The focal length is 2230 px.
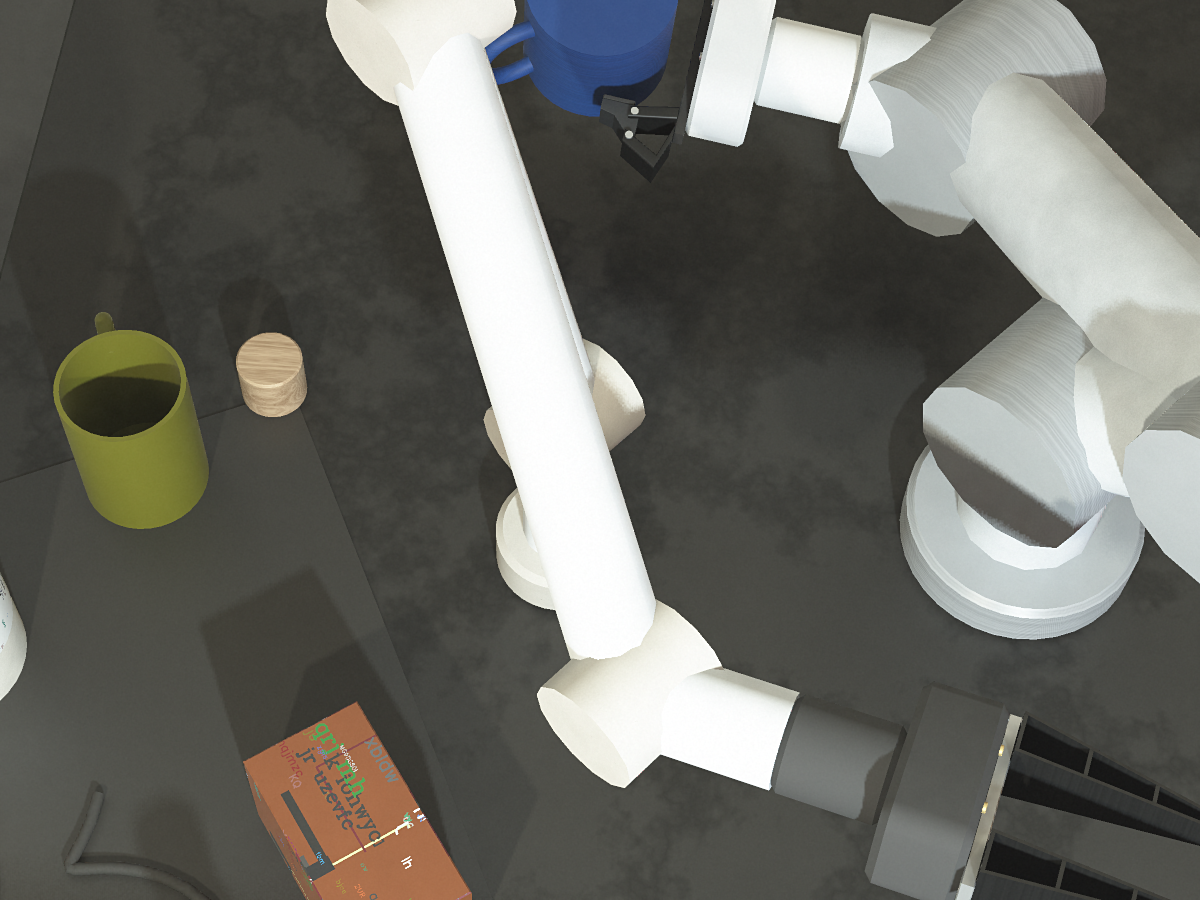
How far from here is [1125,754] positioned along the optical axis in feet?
4.089

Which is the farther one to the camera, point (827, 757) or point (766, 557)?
point (766, 557)

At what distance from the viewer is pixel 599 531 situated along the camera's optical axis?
965 millimetres

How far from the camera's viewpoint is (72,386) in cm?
125.5

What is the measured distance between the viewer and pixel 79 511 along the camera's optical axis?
1.304 m

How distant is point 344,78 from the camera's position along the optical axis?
147.3 centimetres

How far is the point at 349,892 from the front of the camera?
3.651 ft

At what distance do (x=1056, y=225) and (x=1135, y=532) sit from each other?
0.210m

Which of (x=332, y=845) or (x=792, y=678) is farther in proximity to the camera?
(x=792, y=678)

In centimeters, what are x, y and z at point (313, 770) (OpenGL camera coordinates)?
(-14.7, -16.4, -114.5)

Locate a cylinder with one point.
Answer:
(271, 374)

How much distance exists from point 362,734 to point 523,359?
0.280m

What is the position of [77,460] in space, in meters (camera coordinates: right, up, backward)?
(-0.294, -0.006, -1.258)

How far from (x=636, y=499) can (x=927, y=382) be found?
19.8cm

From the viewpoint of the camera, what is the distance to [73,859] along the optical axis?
1192mm

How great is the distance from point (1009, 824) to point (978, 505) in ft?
0.582

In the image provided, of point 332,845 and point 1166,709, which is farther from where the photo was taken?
point 1166,709

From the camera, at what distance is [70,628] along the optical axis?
1.266m
